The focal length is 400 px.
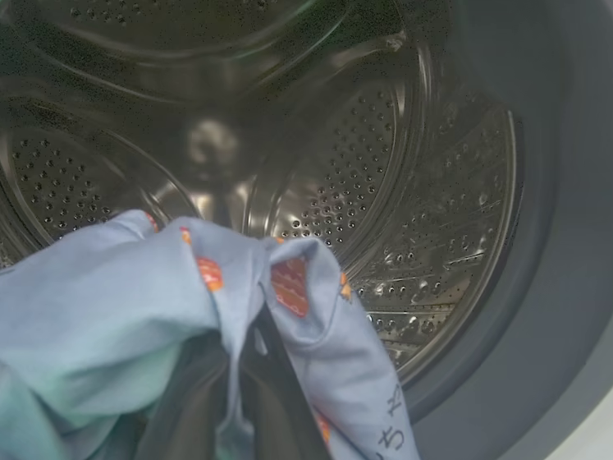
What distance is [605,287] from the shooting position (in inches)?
7.21

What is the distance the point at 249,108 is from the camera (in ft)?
1.339

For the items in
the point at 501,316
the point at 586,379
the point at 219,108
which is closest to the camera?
the point at 586,379

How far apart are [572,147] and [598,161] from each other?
1.1 cm

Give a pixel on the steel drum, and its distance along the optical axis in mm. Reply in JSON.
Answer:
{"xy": [228, 108], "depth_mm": 400}

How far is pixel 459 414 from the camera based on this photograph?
0.790ft

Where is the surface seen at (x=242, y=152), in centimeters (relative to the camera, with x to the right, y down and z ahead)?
(-6.8, -8.2, 43.0)

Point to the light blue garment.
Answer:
[89, 323]

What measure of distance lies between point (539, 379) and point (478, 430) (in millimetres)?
43

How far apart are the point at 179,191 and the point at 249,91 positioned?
4.99 inches

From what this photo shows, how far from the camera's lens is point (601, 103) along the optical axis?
0.489 feet

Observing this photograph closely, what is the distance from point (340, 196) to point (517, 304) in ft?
0.940

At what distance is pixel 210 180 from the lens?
0.430m

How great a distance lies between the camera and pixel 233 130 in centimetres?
41.6

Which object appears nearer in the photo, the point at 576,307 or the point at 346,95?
the point at 576,307

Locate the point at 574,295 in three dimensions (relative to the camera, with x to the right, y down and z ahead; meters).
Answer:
(0.116, 0.029, 0.195)

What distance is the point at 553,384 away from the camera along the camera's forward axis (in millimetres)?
206

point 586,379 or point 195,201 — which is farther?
point 195,201

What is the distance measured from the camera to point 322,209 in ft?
1.609
